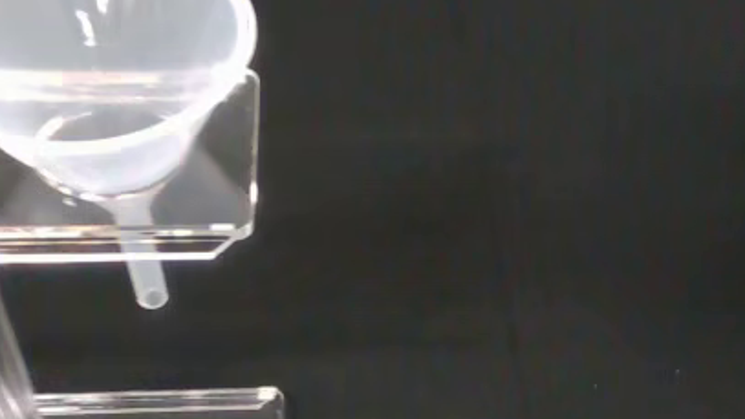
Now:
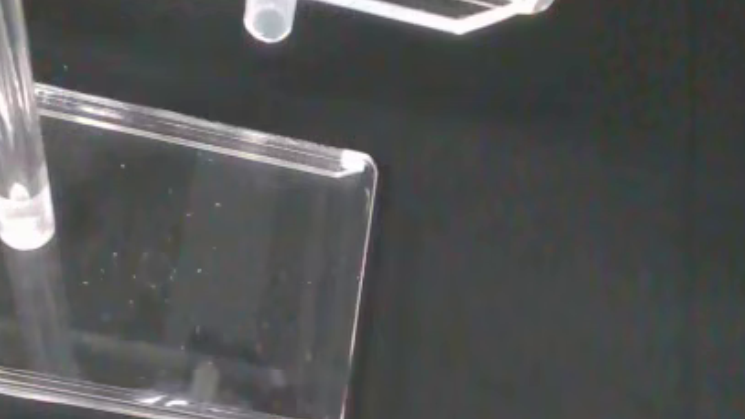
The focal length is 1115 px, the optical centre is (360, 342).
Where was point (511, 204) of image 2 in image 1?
[386, 398]
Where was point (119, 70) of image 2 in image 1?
[97, 373]
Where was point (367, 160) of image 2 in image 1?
[275, 391]
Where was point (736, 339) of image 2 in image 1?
out of view
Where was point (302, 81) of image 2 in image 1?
[224, 352]
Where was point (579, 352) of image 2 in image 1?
out of view
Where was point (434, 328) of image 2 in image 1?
out of view
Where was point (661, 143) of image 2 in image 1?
[488, 336]
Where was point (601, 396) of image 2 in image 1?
out of view
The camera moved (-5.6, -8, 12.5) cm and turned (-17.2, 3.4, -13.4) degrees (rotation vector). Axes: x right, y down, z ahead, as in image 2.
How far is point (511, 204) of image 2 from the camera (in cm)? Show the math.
In image 1: (386, 398)
Lens distortion: small
Without the rotation = (386, 398) rotated by (17.2, -3.4, 13.4) degrees = (346, 57)
Parallax in x = 346 − 511 = -165 px
Pixels from centre = 346 − 360 = -14 px
Depth = (focal length × move right − pixels from centre × move ahead) ÷ parallax = (1115 × (-5.6) − (-14) × 12.5) ÷ (-165) = (-6244 − (-175)) ÷ (-165) = -6069 ÷ (-165) = 36.8 cm
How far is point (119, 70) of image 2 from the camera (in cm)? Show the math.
In image 1: (97, 373)
Lens distortion: small
Without the rotation = (97, 373) rotated by (17.2, -3.4, 13.4) degrees = (53, -44)
Parallax in y = -44 − 70 = -114 px
Pixels from centre = -44 − 342 = -386 px
Depth = (focal length × move down − pixels from centre × move ahead) ÷ parallax = (1115 × (-8) − (-386) × 12.5) ÷ (-114) = (-8920 − (-4825)) ÷ (-114) = -4095 ÷ (-114) = 35.9 cm
